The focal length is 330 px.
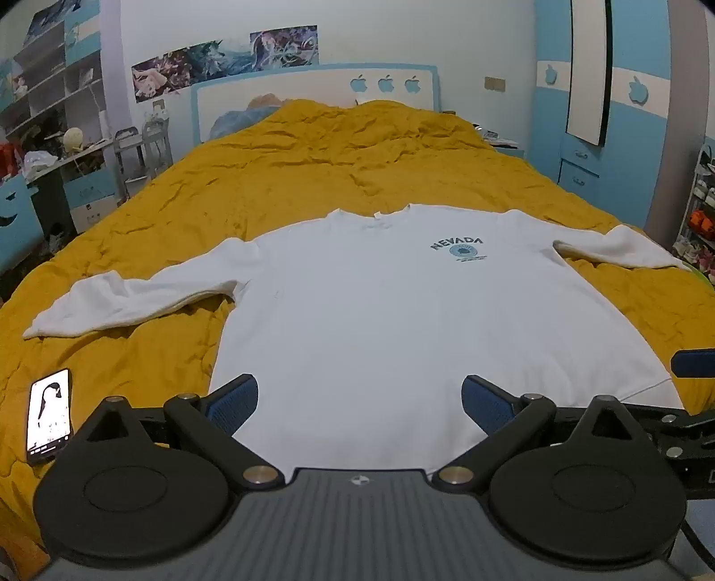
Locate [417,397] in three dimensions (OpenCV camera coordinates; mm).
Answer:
(49, 82, 268)

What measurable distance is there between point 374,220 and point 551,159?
201.6 centimetres

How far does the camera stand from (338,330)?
347mm

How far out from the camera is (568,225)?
642mm

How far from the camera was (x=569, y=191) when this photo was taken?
1.82 m

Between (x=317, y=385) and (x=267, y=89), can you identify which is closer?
(x=317, y=385)

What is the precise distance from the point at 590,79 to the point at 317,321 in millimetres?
2182

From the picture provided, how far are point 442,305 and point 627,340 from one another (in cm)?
24.3

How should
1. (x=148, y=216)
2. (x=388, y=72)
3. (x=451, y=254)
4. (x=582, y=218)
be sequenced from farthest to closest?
1. (x=388, y=72)
2. (x=148, y=216)
3. (x=582, y=218)
4. (x=451, y=254)

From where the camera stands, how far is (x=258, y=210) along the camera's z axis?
2.512 ft

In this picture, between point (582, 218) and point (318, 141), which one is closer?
point (582, 218)

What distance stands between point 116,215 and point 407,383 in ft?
3.35

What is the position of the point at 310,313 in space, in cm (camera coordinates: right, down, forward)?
(-5.6, 1.6, 38.7)

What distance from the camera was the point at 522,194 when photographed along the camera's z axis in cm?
80.0

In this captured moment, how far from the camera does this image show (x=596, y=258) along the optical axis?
0.50 meters

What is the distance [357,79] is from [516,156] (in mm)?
1118

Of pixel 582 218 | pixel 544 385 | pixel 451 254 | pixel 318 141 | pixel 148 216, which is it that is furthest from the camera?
pixel 318 141

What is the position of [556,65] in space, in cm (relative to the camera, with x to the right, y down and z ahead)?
(136.0, -161.3, 156.0)

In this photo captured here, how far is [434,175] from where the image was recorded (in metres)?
0.93

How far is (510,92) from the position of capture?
191.0 centimetres

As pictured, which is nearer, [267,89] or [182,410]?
[182,410]

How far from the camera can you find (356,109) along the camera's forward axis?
1581 millimetres

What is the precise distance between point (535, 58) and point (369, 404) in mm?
2713
